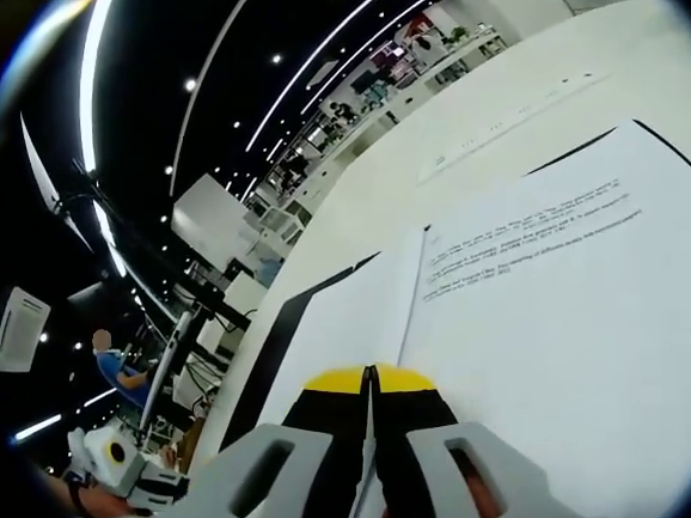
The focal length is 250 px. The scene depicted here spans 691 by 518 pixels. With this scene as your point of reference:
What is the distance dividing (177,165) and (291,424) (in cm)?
450.0

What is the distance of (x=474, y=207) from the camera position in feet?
0.539

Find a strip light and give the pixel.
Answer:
(90,60)

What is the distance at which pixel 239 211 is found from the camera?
447.2cm

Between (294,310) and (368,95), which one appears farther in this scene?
(368,95)

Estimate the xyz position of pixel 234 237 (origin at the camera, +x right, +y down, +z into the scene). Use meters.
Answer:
(-1.992, -0.380, 4.235)

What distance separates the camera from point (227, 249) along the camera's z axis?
418.0 centimetres

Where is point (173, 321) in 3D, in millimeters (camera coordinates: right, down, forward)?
(-313, 112, 372)

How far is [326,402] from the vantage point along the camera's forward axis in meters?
0.075

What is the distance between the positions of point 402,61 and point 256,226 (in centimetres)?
390.5

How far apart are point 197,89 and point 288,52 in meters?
2.167

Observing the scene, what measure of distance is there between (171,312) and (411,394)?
441mm

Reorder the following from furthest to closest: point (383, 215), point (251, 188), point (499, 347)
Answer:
point (251, 188) → point (383, 215) → point (499, 347)

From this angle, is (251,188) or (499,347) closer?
(499,347)

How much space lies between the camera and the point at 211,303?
0.533m

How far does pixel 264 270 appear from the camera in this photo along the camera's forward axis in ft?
13.035

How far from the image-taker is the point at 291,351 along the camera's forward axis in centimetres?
27.2

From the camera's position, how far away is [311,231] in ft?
2.139
